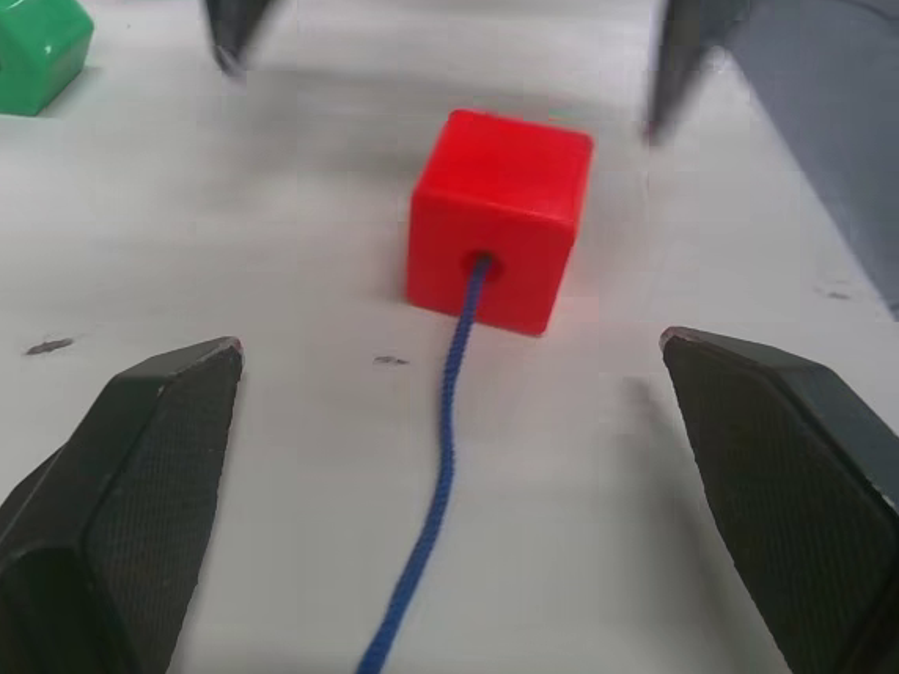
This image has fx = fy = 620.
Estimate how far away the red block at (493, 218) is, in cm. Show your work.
True size ≈ 2.8 cm
Edges: (410, 197), (575, 239)
Size in pixels = √((575 − 410)² + (239 − 197)²) = 170 px
Depth = focal length × true size ÷ size in pixels = 620 × 2.8 ÷ 170 = 10.2 cm
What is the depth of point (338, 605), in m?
0.084
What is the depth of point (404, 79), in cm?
18.8
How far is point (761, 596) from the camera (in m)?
0.073
